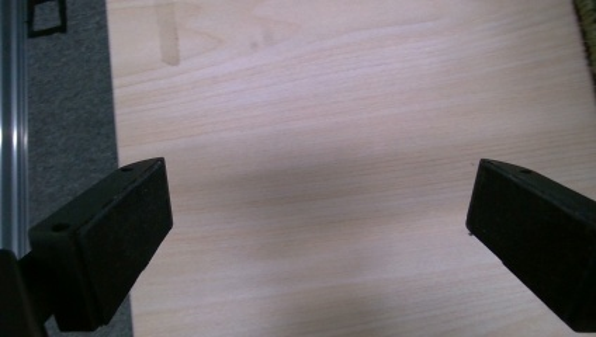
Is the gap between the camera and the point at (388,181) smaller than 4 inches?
no
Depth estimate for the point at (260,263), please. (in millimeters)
About 147 millimeters from the camera.
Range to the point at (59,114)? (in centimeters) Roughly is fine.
The depth is 84 centimeters.
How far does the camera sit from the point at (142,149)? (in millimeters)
It's roughly 155 millimeters from the lens.
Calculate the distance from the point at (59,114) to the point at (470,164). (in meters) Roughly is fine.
It's about 1.03 meters.
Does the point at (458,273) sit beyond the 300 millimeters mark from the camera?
no
